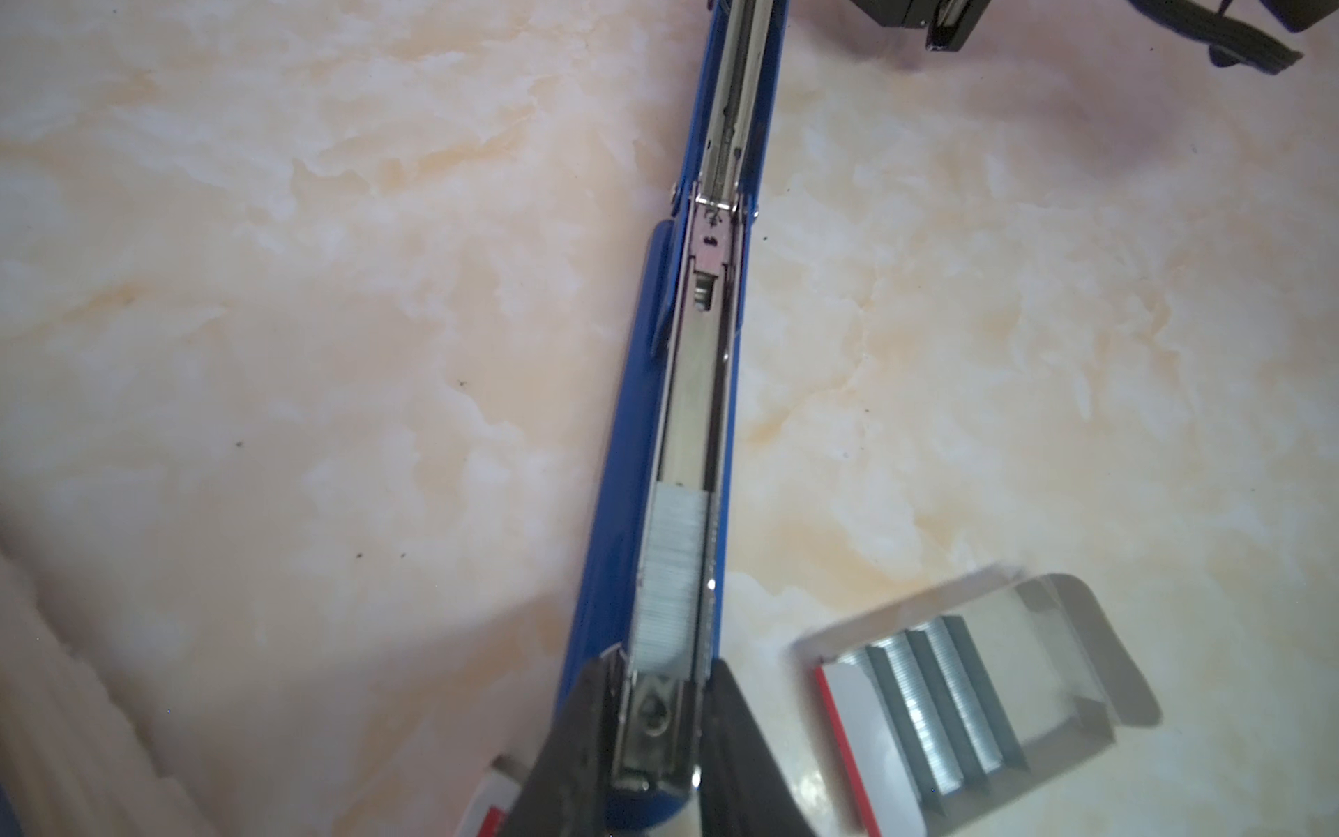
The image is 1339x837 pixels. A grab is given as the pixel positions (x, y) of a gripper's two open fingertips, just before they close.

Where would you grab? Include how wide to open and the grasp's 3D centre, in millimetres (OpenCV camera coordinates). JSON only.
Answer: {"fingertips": [[1006, 693], [1135, 618]], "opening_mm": 52, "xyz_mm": [119, 62, 131]}

